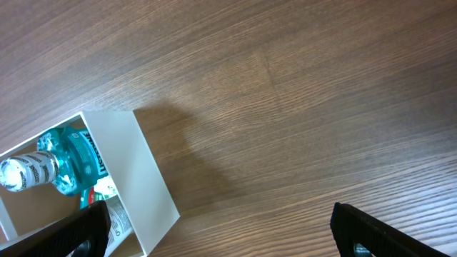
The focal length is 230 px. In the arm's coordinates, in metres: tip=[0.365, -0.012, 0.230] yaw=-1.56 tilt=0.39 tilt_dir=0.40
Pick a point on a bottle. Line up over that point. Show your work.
Bottle: at (66, 164)
Going straight down, the gripper lands at: (254, 140)
Gap right in the image ≈ -0.184 m
Gap up in the image ≈ -0.013 m
Image right, in the arm's axes = (cos(yaw), sin(yaw)) = (cos(-1.56), sin(-1.56)) = (0.011, -1.000)
Image up, in the arm's axes = (-sin(yaw), cos(yaw)) = (1.000, 0.011)
Move = gap right × image right + gap up × image up = -0.184 × (0.011, -1.000) + (-0.013) × (1.000, 0.011) = (-0.015, 0.184) m
Target = tip + move = (0.365, -0.012) + (-0.015, 0.184) = (0.350, 0.172) m
Distance to move = √((-0.015)² + 0.184²) = 0.185 m
Lined up before moving (within 0.02 m)? 0.185 ≥ 0.02, so no
